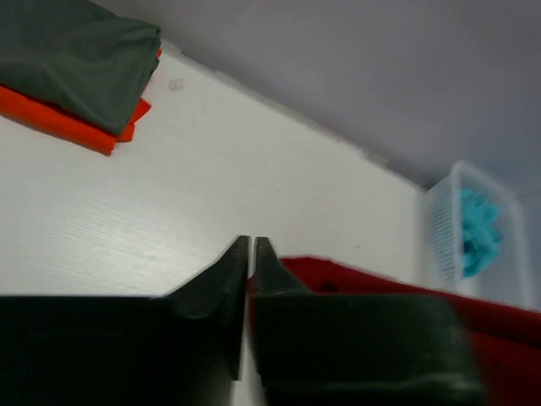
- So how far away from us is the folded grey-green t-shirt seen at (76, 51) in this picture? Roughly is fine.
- It's about 0.45 meters away.
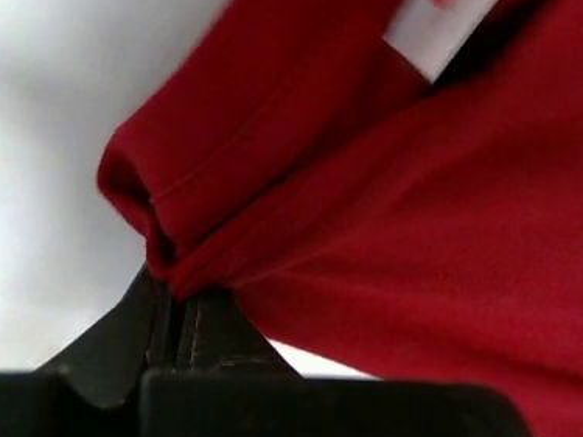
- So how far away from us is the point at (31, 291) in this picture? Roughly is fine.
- It's about 0.16 meters away.
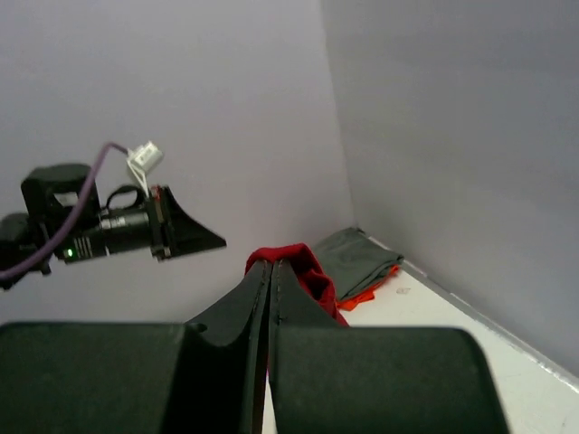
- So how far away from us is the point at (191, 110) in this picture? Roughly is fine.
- It's about 0.77 meters away.
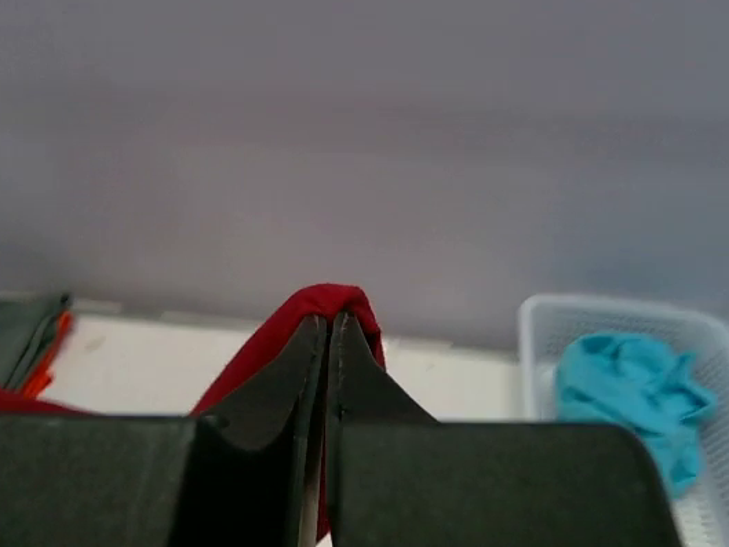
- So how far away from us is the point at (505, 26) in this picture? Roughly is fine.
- It's about 0.50 meters away.
